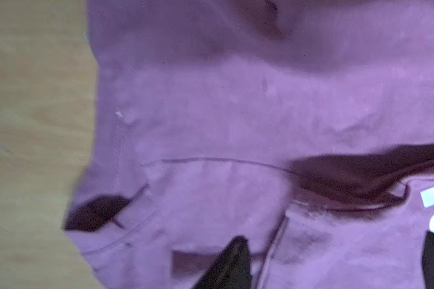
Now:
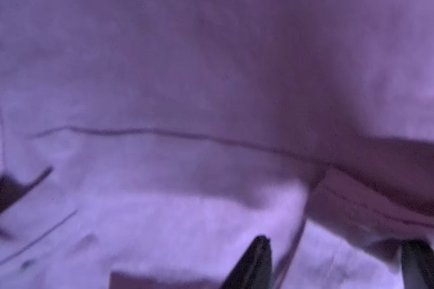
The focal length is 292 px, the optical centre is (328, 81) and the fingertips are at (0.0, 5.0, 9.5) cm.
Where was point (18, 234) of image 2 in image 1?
[125, 225]
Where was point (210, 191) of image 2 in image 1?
[231, 192]
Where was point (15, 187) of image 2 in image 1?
[123, 200]
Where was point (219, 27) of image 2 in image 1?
[238, 105]
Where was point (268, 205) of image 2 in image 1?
[263, 198]
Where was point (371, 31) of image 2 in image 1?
[308, 100]
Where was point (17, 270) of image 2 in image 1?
[122, 248]
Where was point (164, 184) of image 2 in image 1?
[206, 190]
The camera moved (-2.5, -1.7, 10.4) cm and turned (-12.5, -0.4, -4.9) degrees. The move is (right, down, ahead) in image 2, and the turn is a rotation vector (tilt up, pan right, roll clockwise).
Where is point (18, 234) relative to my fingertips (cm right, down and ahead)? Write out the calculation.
In image 1: (125, 225)
Lens distortion: small
Corrected for the turn = (125, 225) rotated by (12.5, 0.4, 4.9) degrees = (134, 136)
Disparity in x = 134 - 18 = 116 px
Pixels from centre = 134 - 328 = -194 px
Depth = (focal length · move right - pixels from centre · move ahead) / disparity = (292 · (-2.5) - (-194) · 10.4) / 116 = (-730 - (-2017.6)) / 116 = 1287.6 / 116 = 11.1 cm
Right of the camera ≈ -11.9 cm
Down from the camera ≈ 5.5 cm
Offset = (right, down, depth) - fingertips = (-11.9, 5.5, 11.1) - (0.0, 5.0, 9.5) = (-11.9, 0.5, 1.6) cm
Between the fingers? no
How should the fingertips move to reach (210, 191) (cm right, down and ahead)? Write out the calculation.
In image 1: (231, 192)
Lens distortion: small
Corrected for the turn = (231, 192) rotated by (12.5, 0.4, 4.9) degrees = (232, 116)
Disparity in y = 116 - 191 = -75 px
Pixels from centre = 116 - 81 = 35 px
Depth = (focal length · move down - pixels from centre · move ahead) / disparity = (292 · (-1.7) - 35 · 10.4) / (-75) = (-496.4 - 364) / (-75) = -860.4 / (-75) = 11.5 cm
Right of the camera ≈ -4.7 cm
Down from the camera ≈ 4.1 cm
Offset = (right, down, depth) - fingertips = (-4.7, 4.1, 11.5) - (0.0, 5.0, 9.5) = (-4.7, -0.9, 2.0) cm
Between the fingers? no
